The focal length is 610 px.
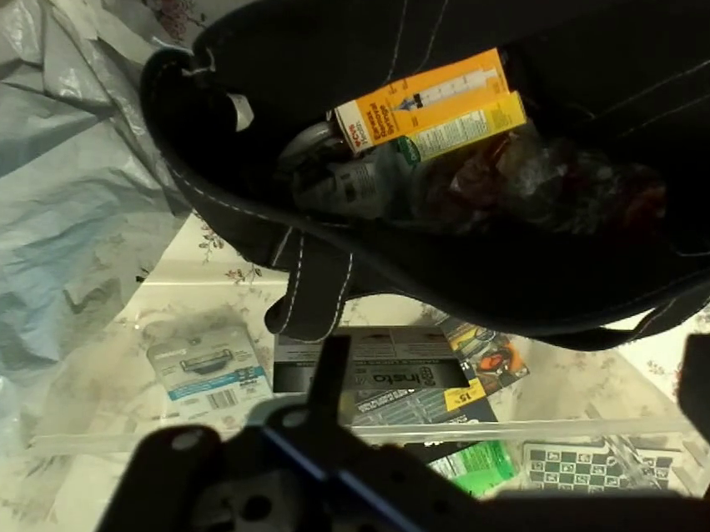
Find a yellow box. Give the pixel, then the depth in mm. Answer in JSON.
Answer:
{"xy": [464, 128], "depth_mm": 504}

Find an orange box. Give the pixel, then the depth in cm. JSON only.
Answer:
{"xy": [426, 94], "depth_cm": 47.7}

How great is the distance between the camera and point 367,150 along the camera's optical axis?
1.737 feet

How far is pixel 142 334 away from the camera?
2.173ft

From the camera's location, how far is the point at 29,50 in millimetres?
489

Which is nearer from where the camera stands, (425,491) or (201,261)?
(425,491)

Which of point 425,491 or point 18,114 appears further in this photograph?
point 18,114

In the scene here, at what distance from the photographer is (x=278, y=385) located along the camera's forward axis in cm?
46.6

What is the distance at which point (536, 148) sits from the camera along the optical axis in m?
0.52

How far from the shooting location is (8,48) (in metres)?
0.49

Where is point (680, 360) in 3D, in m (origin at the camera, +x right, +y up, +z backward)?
(0.415, -0.121, -0.747)

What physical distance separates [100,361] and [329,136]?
12.96 inches

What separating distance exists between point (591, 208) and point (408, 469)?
0.46m

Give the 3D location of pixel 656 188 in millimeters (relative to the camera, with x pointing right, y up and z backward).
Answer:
(242, 62, -474)

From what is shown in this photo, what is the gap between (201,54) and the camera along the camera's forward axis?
26.1 centimetres

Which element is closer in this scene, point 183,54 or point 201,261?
point 183,54

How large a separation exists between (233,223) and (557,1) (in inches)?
9.78

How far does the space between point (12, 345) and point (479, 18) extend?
0.33m

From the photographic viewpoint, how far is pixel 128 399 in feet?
2.19
